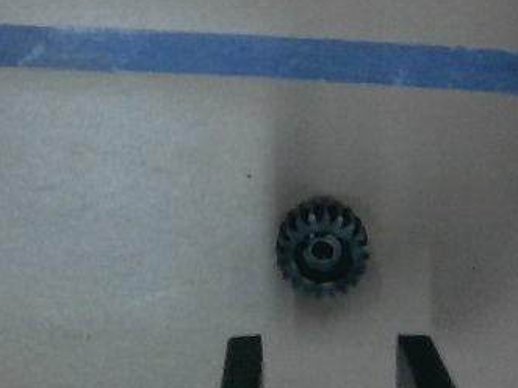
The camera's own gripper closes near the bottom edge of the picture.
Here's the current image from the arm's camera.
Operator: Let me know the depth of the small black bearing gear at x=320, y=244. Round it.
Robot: 7 inches
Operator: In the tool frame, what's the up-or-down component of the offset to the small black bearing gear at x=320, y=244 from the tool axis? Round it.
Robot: Up 1 inch
